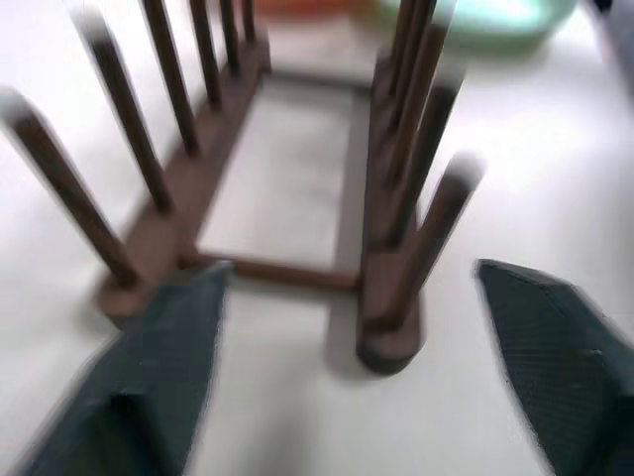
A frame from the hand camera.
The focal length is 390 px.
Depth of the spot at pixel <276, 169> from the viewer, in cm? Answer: 21.0 cm
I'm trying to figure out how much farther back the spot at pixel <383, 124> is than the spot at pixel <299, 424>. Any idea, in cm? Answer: 7.7 cm
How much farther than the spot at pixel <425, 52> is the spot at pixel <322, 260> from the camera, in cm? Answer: 4.2 cm
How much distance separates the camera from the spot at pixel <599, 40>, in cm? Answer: 31.3 cm
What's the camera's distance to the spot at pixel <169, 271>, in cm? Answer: 14.8 cm
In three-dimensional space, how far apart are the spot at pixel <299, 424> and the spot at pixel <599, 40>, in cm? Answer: 37.4 cm
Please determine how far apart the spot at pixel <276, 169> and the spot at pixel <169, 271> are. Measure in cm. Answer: 8.7 cm
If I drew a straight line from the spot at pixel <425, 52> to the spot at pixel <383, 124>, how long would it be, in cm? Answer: 7.4 cm
